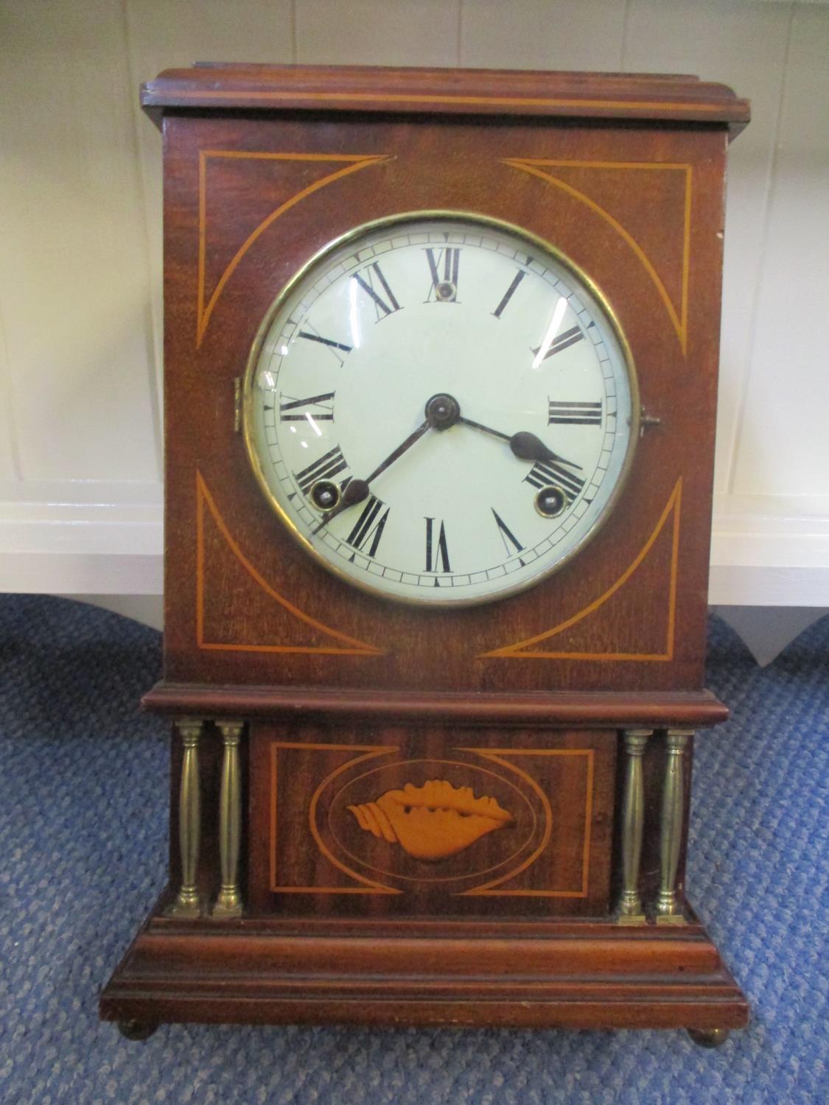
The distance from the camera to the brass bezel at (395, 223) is 17.0 in.
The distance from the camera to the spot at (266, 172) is 17.1 in.
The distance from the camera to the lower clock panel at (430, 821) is 17.7 in.
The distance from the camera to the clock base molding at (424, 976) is 17.3 in.
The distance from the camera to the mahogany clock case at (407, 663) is 17.5 in.
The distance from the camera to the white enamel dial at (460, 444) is 17.5 in.
